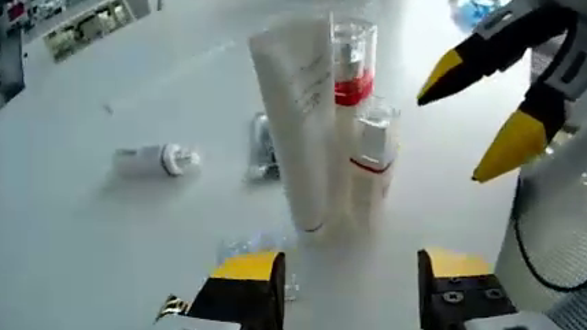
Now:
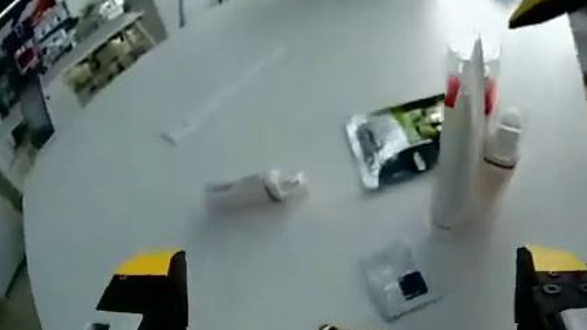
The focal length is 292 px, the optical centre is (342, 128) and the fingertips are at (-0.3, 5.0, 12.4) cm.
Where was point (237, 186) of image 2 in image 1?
[139, 154]
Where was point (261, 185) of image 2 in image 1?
[159, 156]
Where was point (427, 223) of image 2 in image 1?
[289, 219]
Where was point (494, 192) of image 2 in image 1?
[366, 198]
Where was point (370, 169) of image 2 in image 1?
[262, 160]
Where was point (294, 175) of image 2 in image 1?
[189, 153]
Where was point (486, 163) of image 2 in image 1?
[351, 164]
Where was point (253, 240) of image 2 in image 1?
[140, 207]
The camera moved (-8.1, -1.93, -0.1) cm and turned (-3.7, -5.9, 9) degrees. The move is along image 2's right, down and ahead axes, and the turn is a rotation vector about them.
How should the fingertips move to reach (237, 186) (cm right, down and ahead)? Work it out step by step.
Match in image 1: (139, 154)
Lens distortion: too large to triangulate
Depth ≈ 30.0 cm
Right of the camera ≈ -11.4 cm
Down from the camera ≈ 6.4 cm
From the fingertips = (right, down, depth) - fingertips = (-11.4, 6.4, 30.0) - (-0.3, 5.0, 12.4) = (-11.1, 1.4, 17.6) cm
Between the fingers? no
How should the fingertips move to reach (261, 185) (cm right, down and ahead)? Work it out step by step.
Match in image 1: (159, 156)
Lens distortion: too large to triangulate
Depth ≈ 29.7 cm
Right of the camera ≈ -8.6 cm
Down from the camera ≈ 6.0 cm
From the fingertips = (right, down, depth) - fingertips = (-8.6, 6.0, 29.7) - (-0.3, 5.0, 12.4) = (-8.3, 1.0, 17.3) cm
Between the fingers? no
